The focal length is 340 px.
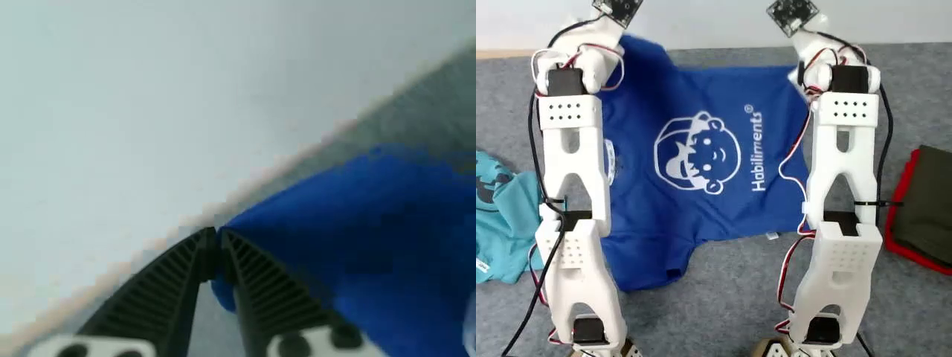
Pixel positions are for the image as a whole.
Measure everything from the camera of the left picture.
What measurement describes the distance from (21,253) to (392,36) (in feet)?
1.504

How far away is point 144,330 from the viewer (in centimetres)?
8.1

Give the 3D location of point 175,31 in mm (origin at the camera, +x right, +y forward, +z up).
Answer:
(-51, 283, 124)

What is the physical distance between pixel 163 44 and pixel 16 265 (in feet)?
1.034

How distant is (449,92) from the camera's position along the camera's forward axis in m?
0.287

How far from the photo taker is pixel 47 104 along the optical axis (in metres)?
0.304

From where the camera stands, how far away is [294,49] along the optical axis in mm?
308

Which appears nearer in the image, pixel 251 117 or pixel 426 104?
pixel 426 104

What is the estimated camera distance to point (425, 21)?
1.034 feet

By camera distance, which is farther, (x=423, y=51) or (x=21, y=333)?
(x=21, y=333)

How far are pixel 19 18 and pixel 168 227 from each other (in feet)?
0.803

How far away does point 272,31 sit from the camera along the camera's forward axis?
0.293 metres

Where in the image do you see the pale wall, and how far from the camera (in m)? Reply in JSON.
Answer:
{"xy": [149, 89], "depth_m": 0.301}

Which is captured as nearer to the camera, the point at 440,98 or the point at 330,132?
the point at 440,98

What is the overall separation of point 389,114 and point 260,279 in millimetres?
261

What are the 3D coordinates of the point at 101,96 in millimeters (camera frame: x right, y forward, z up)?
(-121, 302, 74)

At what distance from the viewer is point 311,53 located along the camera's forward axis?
0.314m

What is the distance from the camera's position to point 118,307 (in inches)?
3.48
